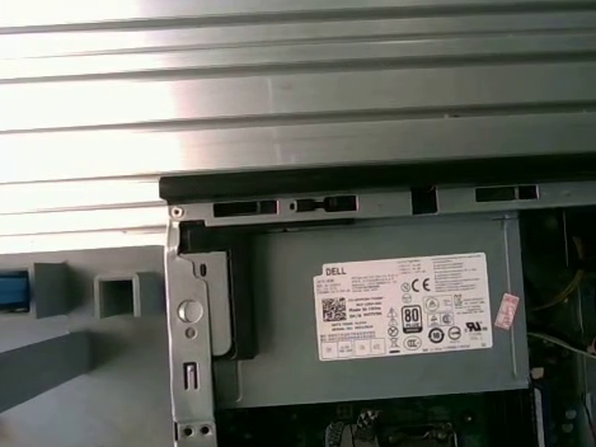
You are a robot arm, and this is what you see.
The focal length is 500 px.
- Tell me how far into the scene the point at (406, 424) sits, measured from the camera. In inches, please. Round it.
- 14 inches
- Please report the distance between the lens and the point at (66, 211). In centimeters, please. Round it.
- 39 centimeters
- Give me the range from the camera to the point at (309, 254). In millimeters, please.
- 220 millimeters
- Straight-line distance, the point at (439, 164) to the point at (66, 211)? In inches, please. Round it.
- 11 inches
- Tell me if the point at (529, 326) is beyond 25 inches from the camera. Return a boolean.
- False
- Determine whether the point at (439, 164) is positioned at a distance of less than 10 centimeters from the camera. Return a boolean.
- False
